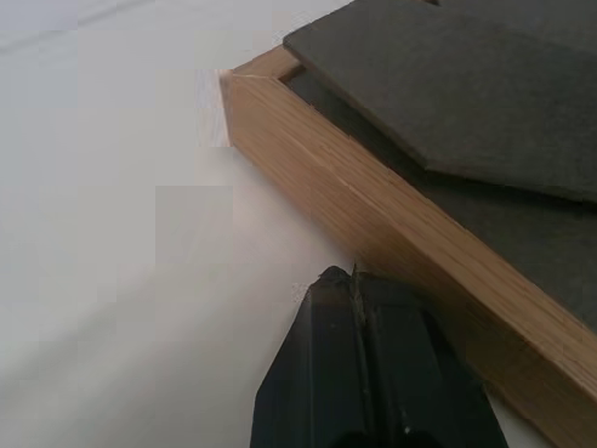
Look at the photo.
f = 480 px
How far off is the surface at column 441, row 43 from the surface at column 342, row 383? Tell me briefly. I'd say 3.3 in.
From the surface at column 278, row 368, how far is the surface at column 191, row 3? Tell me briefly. I'd say 6.0 in.
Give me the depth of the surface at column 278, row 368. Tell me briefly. It's 2.6 in away.
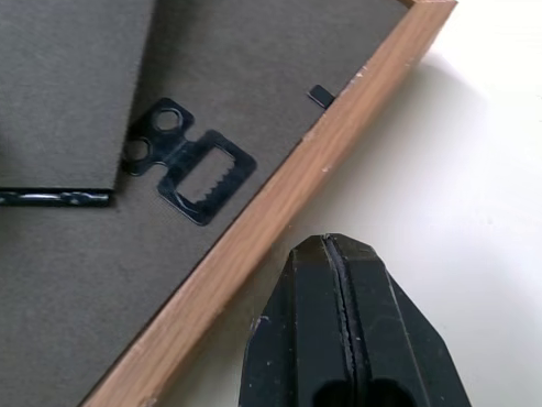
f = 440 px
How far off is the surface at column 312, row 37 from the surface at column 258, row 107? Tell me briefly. I'd say 1.0 in.
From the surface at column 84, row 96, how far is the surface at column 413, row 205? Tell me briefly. I'd say 3.4 in.
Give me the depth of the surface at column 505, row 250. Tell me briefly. It's 4.3 in away.
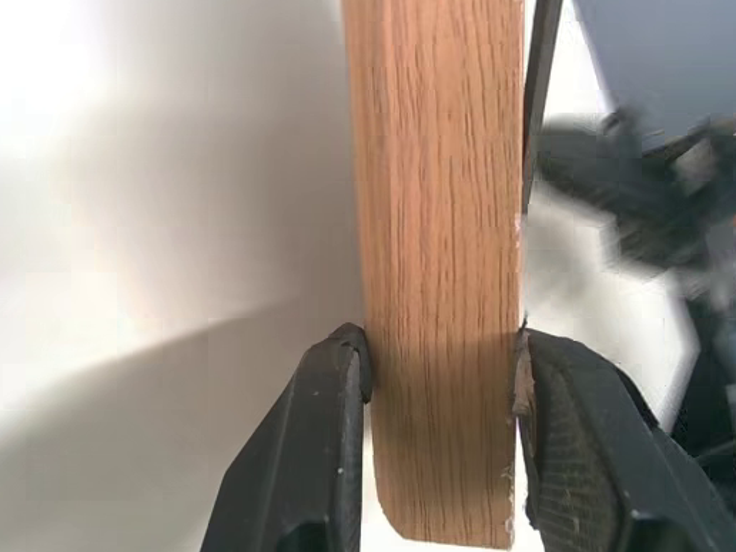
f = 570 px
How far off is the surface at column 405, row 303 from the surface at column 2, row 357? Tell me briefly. I'd say 2.5 in.
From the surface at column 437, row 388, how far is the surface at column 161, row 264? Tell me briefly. I'd say 2.4 in.
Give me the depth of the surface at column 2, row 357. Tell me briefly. It's 3.5 in away.
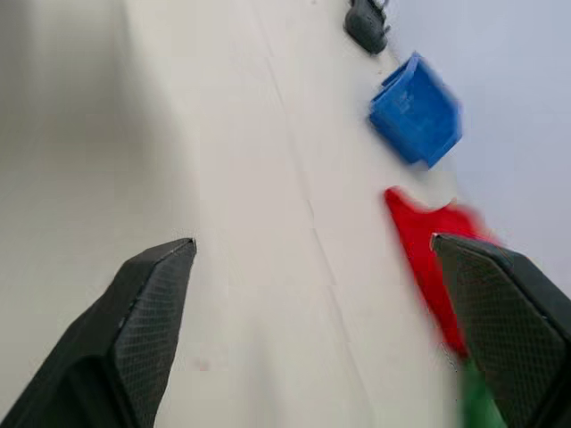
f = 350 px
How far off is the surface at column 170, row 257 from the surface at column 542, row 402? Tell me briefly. I'd say 3.0 in.
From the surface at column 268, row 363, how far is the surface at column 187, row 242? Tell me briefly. I'd say 5.0 in.
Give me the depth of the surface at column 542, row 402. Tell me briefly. It's 2.4 in away.
